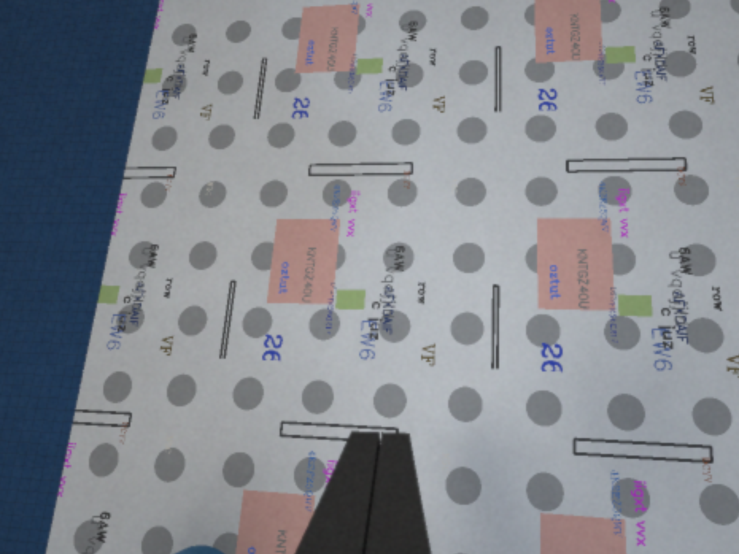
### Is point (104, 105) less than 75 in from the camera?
yes

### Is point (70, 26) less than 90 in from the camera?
yes

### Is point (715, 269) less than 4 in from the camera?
no

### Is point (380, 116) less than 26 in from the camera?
yes

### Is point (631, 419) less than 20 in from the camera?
yes

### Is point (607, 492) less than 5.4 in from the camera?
no

